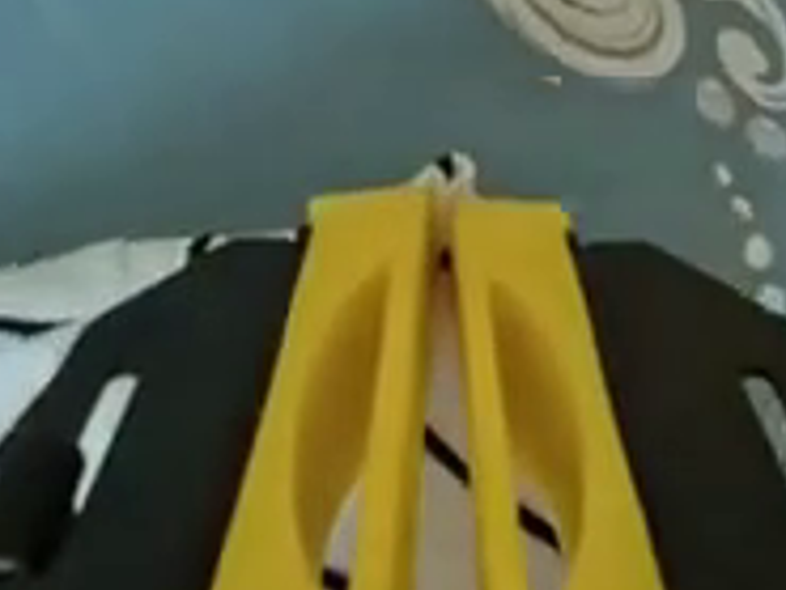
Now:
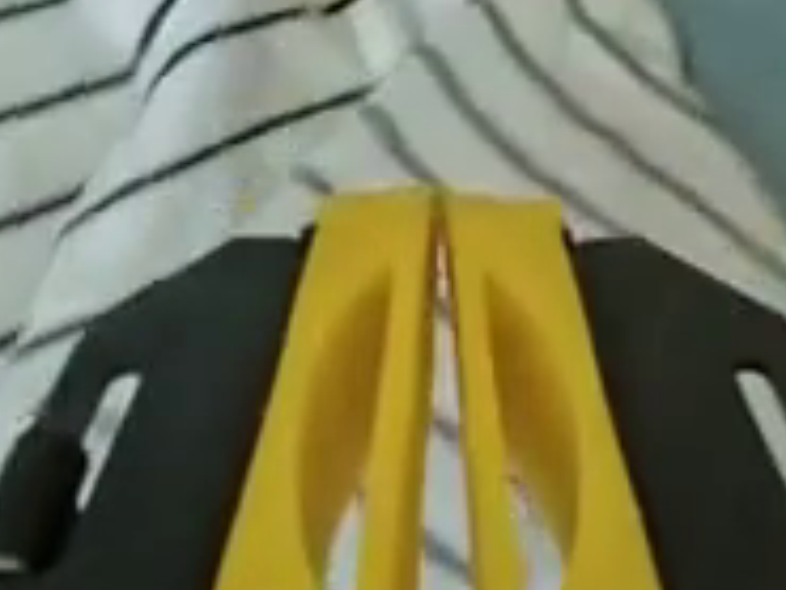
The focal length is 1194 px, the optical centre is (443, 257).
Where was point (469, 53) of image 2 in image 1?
out of view
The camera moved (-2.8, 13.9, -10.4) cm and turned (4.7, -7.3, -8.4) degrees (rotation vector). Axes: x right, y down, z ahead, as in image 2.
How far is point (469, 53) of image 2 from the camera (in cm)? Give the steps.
Same point in image 1: out of view, so can't triangulate
Estimated depth ≈ 32.9 cm
